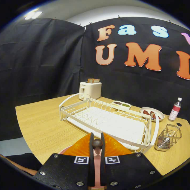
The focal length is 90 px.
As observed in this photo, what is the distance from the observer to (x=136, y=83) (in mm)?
694

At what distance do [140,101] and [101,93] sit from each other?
436mm

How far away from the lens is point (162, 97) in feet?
1.83

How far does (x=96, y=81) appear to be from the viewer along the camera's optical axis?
0.71 m

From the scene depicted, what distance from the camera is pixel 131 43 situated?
2.101 feet

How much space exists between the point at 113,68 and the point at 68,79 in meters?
0.56

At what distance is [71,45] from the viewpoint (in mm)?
917

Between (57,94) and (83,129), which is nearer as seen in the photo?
(83,129)

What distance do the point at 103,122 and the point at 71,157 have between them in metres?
0.34

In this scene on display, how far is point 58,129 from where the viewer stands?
297 millimetres

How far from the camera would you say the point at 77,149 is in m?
0.08

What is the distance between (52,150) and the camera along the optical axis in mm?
184

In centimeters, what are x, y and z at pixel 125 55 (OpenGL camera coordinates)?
(29.2, 43.6, -70.9)

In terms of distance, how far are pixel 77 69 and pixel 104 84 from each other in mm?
428

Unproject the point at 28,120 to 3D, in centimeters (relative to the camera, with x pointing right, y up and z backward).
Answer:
(-33.8, -14.0, -31.9)

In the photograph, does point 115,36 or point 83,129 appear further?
point 115,36

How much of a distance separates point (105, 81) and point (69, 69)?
0.48 m

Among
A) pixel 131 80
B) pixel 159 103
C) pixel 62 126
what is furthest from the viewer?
pixel 131 80

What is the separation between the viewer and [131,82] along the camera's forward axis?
73.0 cm

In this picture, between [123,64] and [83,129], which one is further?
[123,64]

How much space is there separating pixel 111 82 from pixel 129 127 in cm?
60.4

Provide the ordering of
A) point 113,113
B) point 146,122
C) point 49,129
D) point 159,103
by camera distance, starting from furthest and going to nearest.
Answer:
point 159,103 → point 113,113 → point 146,122 → point 49,129

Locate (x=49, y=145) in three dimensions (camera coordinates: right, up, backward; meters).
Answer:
(-0.147, -0.185, -0.202)
